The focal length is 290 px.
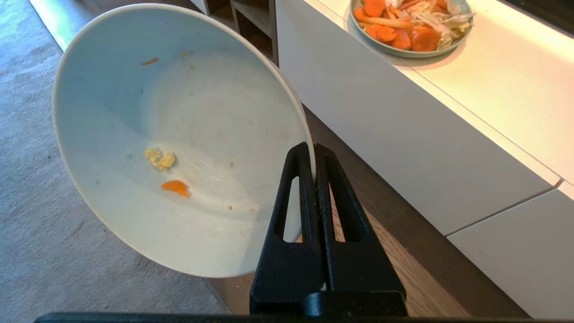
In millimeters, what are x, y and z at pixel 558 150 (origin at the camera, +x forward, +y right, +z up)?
(390, 366, 18)

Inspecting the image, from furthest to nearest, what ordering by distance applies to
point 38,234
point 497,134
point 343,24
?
point 38,234, point 343,24, point 497,134

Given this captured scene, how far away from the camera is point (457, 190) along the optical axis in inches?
20.37

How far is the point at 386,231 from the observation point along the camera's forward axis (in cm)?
75.6

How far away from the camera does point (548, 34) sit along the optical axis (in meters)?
0.48

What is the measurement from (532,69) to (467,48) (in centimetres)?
10.1

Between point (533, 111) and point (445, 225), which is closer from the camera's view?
point (533, 111)

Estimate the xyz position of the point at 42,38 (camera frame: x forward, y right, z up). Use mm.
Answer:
(1091, -936, 478)

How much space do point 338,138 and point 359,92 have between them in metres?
0.32

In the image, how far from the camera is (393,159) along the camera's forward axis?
619 millimetres

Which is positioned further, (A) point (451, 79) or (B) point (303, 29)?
(B) point (303, 29)

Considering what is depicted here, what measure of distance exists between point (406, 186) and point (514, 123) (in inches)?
10.47

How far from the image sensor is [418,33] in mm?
431

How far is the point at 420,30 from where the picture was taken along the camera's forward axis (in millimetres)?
431

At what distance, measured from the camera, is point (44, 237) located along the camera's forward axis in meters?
0.75

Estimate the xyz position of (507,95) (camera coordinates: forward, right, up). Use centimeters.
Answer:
(43.1, 33.0, 10.3)

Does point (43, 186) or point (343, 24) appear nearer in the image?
point (343, 24)

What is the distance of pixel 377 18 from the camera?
0.47 meters

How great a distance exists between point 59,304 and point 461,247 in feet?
3.04

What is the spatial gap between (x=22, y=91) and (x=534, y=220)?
4.659 feet

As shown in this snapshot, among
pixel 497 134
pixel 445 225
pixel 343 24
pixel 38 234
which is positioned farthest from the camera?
pixel 38 234

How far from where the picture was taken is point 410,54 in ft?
1.44

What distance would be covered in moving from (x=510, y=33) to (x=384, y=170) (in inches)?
13.43
